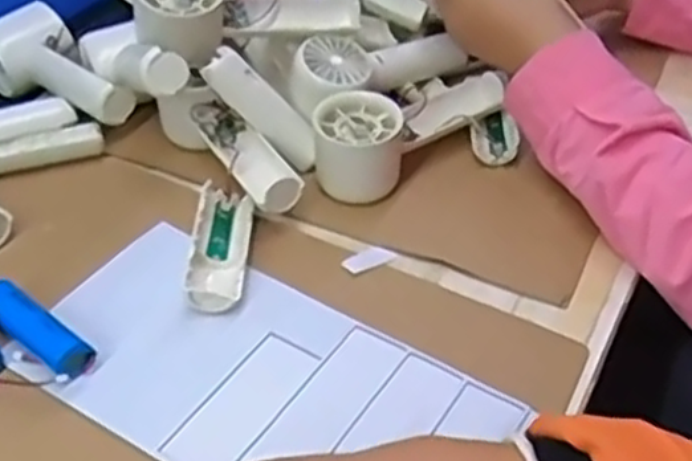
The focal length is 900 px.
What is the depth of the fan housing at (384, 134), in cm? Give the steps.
Opposite edges: (314, 135), (502, 108)
True span ≈ 13.2 cm
Apparent span = √((502 − 314)² + (135 − 108)²) = 190 px
Distance = focal length × true span ÷ apparent span = 900 × 13.2 ÷ 190 = 62.5 cm
